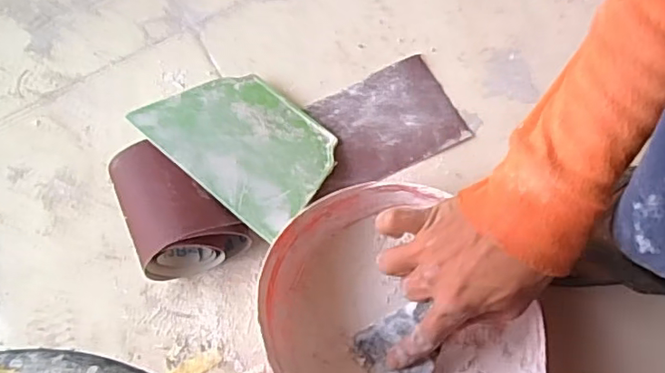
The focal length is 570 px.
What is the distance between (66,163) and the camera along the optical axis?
54.6cm

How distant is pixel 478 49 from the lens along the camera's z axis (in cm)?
57.0

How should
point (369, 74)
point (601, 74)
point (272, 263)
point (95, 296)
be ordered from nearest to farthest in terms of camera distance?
point (601, 74)
point (272, 263)
point (95, 296)
point (369, 74)

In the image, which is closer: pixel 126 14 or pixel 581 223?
pixel 581 223

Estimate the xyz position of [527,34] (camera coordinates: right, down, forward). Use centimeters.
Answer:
(19.8, -15.4, 57.3)

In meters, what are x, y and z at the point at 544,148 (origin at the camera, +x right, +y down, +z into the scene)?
(0.132, -0.023, 0.351)

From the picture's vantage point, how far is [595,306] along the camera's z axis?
46.3cm

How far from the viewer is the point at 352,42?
0.583 metres

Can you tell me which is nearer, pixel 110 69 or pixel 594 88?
pixel 594 88

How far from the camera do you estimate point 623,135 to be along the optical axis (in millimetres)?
331

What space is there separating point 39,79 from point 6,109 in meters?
0.044

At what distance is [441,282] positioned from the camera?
15.02 inches

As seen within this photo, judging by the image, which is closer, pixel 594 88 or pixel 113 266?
pixel 594 88

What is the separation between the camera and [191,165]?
1.550ft

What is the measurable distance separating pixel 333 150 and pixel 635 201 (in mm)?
273

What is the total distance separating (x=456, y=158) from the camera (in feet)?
1.706

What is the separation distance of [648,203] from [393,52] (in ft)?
1.070

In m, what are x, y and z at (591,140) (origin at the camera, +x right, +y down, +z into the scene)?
(0.153, -0.027, 0.335)

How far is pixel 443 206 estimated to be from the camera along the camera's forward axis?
1.337 feet

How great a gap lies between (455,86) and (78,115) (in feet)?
1.233

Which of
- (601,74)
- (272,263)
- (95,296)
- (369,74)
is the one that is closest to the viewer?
(601,74)

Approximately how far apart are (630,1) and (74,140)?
48.6 centimetres

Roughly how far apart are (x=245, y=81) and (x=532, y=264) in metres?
0.318
